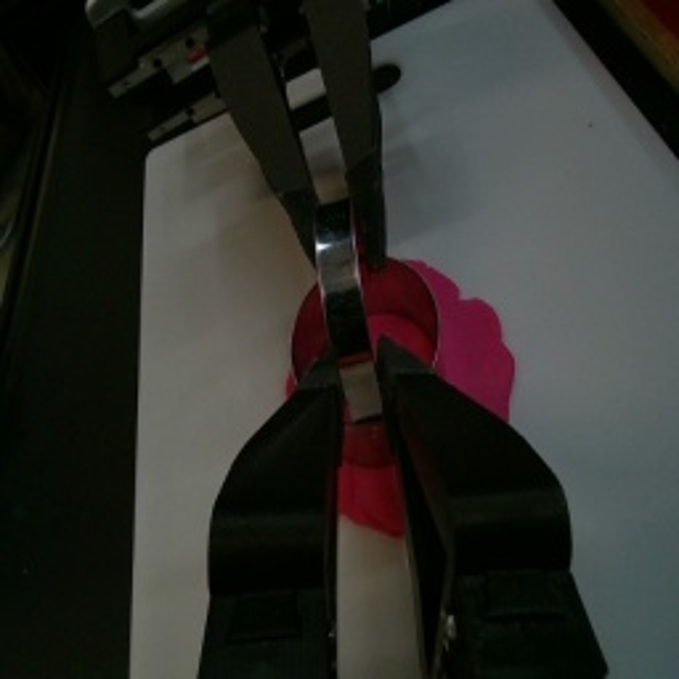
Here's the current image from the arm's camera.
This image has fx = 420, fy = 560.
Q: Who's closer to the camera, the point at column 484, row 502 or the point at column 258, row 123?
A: point at column 484, row 502
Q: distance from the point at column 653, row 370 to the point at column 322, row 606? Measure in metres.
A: 0.179
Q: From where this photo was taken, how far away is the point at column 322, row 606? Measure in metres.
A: 0.070
